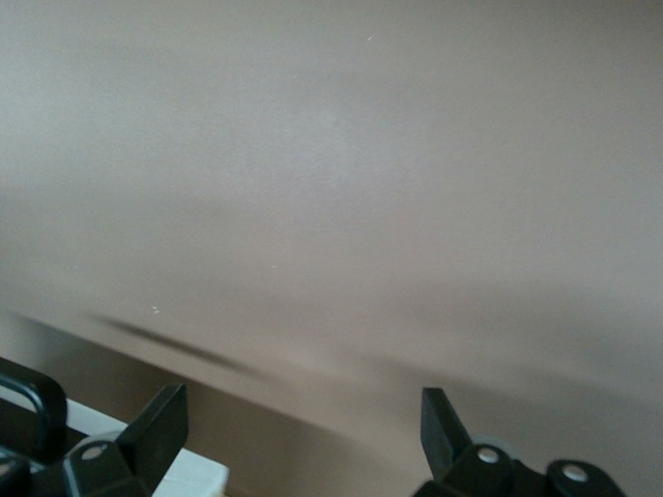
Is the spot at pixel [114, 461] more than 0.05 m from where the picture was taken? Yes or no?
yes
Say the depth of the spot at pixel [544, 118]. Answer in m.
0.264 m
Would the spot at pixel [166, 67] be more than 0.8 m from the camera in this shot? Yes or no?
no
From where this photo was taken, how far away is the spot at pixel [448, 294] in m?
0.289 m
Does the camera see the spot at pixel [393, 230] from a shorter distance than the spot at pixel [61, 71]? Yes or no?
yes
